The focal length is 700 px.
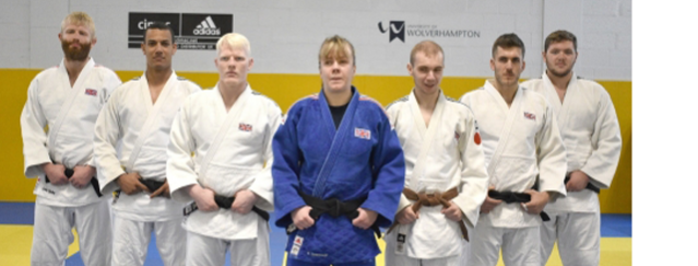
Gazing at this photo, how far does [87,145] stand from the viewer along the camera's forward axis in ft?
11.2

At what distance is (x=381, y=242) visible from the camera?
6.10 meters

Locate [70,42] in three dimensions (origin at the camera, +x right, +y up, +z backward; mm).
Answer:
(-1382, 451, -3420)

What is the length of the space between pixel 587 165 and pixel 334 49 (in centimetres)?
159

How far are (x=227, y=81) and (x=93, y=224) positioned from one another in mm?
1168

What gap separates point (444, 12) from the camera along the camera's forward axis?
7190 millimetres

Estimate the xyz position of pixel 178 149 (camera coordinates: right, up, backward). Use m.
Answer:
(-0.74, -0.07, -3.00)

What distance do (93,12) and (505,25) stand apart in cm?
409

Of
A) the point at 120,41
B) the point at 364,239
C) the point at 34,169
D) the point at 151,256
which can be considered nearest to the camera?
the point at 364,239

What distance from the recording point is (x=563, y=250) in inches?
144

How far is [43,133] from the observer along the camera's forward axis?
3.46m

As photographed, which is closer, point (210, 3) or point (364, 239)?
point (364, 239)

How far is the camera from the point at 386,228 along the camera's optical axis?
283cm

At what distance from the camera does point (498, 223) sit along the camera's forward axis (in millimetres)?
3278

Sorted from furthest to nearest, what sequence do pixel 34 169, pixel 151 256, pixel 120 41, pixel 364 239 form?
pixel 120 41, pixel 151 256, pixel 34 169, pixel 364 239

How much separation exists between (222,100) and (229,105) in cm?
4

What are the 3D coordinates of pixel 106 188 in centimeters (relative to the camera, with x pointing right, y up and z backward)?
(-113, -26, -321)

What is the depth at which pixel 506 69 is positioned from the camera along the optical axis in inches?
130

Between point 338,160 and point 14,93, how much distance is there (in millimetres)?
4792

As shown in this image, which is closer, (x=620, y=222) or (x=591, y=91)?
(x=591, y=91)

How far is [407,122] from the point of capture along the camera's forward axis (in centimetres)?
300

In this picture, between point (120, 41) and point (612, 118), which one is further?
point (120, 41)

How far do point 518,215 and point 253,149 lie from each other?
4.20 ft
